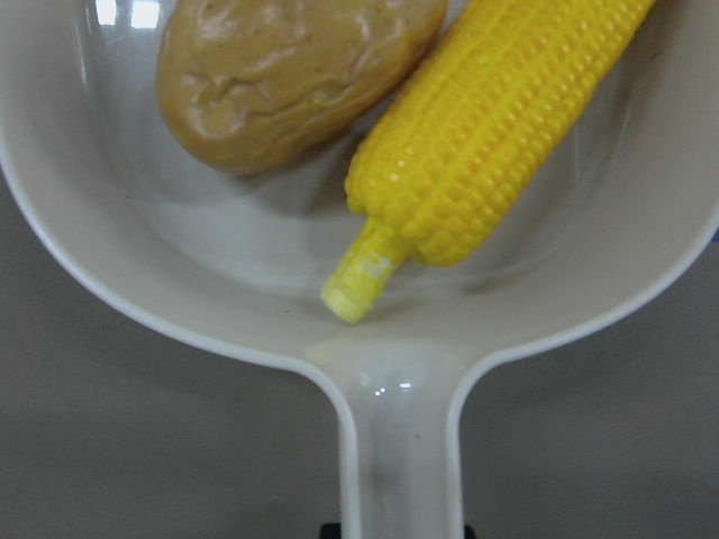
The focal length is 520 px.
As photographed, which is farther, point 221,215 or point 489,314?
point 221,215

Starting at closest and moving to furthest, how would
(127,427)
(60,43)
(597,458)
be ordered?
(60,43) → (127,427) → (597,458)

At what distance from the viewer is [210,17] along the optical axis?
0.14m

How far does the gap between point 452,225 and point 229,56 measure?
0.08 m

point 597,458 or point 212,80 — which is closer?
point 212,80

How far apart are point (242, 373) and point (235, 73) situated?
0.11m

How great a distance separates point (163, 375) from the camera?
191 millimetres

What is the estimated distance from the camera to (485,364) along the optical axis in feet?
0.45

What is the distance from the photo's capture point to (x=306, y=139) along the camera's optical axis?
0.517 feet

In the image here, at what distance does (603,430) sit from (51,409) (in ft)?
0.69

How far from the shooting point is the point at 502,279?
195 mm

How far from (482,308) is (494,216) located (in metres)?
0.04

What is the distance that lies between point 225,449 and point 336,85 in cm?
13.4

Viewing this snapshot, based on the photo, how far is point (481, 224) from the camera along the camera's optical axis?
0.497ft

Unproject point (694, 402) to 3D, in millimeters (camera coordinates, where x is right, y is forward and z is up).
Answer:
(139, 215, -54)

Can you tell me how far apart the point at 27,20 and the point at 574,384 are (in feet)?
0.74

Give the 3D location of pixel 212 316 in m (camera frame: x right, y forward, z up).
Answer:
(-0.044, 0.157, -0.013)

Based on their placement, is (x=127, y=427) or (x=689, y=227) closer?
(x=689, y=227)

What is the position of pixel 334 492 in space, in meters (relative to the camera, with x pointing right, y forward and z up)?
(-0.010, 0.200, -0.084)

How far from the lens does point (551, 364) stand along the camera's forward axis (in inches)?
8.13

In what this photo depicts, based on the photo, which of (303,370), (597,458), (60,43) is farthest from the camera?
(597,458)

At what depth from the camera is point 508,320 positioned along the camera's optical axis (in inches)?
6.22

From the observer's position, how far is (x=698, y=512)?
0.22m
